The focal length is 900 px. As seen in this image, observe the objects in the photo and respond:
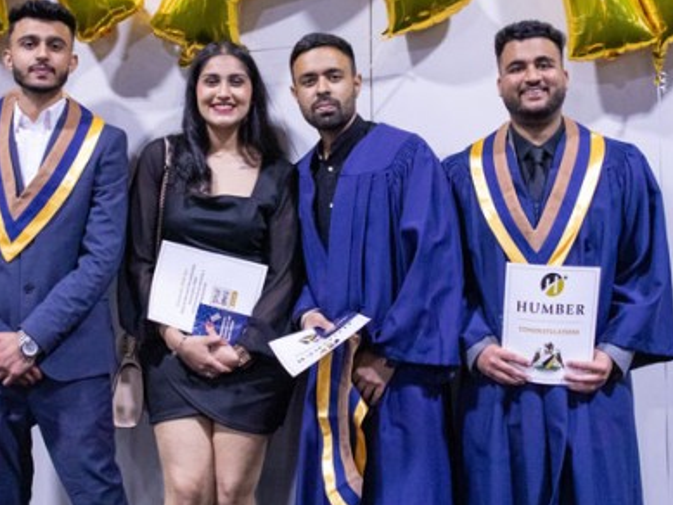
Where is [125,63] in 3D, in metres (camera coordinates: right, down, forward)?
(-0.62, -0.56, 2.58)

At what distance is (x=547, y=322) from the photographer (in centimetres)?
217

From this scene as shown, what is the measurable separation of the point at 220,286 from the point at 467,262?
0.62m

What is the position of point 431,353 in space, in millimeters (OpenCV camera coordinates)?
(220, 232, 2122)

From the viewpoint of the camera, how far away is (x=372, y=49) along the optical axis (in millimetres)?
2589

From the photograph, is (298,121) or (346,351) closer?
(346,351)

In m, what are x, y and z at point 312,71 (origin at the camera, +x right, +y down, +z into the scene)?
(-0.06, -0.45, 2.18)

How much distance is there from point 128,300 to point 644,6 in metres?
1.58

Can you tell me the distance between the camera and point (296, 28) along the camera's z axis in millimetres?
2591

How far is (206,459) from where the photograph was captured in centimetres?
230

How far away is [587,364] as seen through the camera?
216cm

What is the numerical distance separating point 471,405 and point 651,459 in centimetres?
78

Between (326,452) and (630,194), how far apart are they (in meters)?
0.97

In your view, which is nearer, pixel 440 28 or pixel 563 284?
pixel 563 284

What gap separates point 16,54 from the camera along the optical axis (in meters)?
2.25

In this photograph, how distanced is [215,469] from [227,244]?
577 mm

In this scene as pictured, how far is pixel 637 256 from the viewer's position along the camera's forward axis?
7.31 feet

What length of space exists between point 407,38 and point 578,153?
2.17 feet

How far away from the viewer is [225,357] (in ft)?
7.30

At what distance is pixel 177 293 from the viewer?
226 cm
